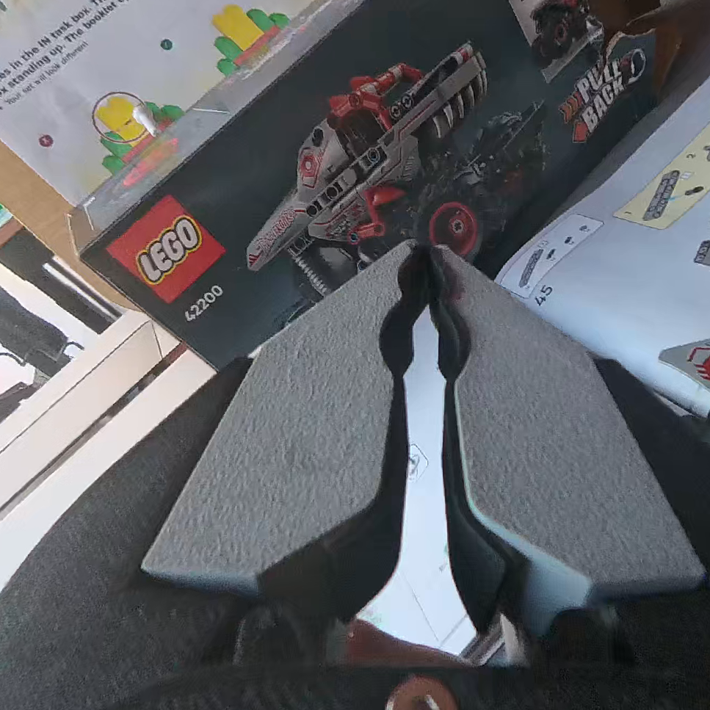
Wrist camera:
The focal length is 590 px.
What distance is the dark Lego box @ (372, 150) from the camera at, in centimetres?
24.3 cm
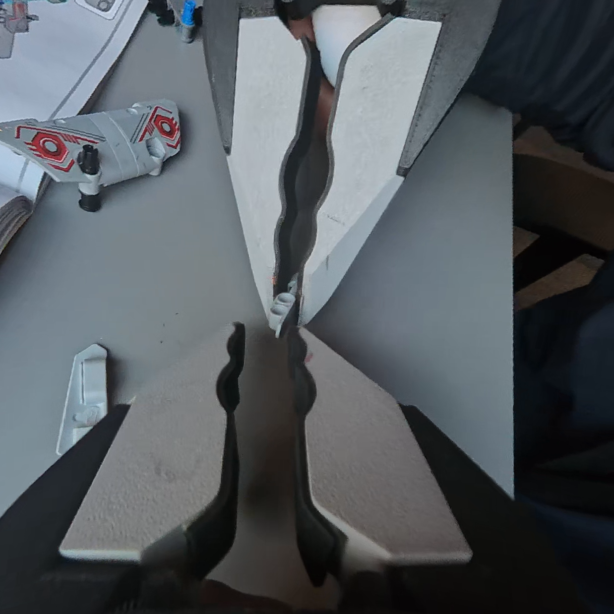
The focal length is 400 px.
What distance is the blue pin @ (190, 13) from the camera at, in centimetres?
20.9 cm
